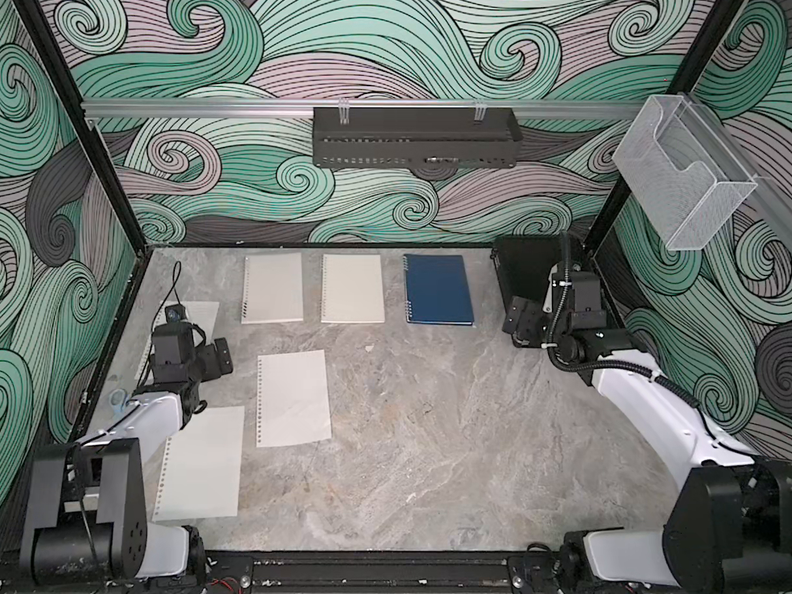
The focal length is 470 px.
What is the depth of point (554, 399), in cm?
95.7
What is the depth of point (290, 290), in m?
1.14
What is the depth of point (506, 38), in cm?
88.5
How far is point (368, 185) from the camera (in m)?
1.14
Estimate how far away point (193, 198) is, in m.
1.16
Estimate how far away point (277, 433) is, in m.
0.91
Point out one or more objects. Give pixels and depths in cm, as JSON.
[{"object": "near open spiral notebook", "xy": [351, 284], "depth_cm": 115.1}]
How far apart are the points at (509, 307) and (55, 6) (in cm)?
95.6
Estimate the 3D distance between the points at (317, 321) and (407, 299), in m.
0.22
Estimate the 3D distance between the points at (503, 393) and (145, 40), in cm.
97.1
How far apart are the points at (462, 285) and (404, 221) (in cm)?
22.9
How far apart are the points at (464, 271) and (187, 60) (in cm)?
76.5
